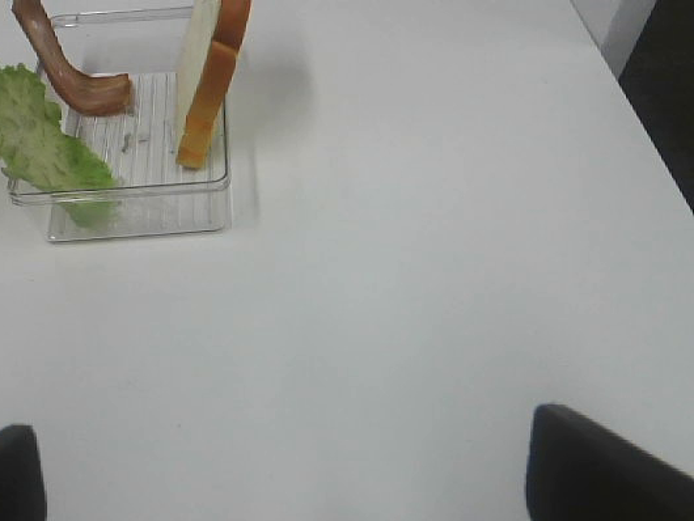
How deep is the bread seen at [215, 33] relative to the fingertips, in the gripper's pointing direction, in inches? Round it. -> 12 in
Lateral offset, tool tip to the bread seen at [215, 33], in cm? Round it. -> 3 cm to the left
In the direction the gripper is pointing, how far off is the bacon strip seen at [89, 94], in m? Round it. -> 0.41 m
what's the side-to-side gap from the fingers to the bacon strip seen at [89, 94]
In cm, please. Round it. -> 13 cm to the left
